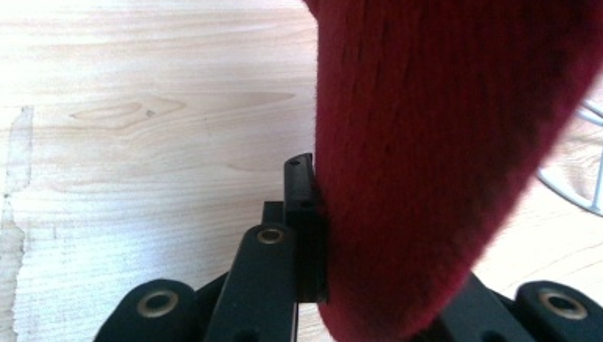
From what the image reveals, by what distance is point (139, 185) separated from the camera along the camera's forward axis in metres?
0.167

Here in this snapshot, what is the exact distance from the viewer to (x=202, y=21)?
25.9 centimetres

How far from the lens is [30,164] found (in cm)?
16.0

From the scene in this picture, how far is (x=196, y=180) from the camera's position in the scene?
0.176 metres

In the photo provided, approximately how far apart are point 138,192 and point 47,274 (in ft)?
0.162

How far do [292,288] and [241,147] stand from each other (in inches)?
5.65

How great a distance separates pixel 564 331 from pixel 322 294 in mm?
52

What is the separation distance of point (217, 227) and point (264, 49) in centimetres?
15.1

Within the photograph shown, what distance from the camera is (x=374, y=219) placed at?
65mm

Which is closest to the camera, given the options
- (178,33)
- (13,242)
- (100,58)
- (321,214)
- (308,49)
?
(321,214)

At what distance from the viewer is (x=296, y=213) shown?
0.086 meters

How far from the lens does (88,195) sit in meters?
0.158

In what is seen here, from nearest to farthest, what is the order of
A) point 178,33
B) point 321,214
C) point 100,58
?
1. point 321,214
2. point 100,58
3. point 178,33

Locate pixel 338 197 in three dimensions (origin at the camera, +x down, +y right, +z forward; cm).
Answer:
(0.6, 0.8, 7.8)

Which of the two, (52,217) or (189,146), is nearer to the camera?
(52,217)

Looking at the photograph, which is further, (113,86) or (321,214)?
(113,86)

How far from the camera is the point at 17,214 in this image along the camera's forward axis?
14.5cm

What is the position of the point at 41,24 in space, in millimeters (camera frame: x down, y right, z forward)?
(-98, -173, 218)

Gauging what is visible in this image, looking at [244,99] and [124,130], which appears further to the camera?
[244,99]

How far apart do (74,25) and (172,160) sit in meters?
0.134

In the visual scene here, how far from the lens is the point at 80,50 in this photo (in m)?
0.212

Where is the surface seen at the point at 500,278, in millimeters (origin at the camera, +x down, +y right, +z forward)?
(58, 106, 183)
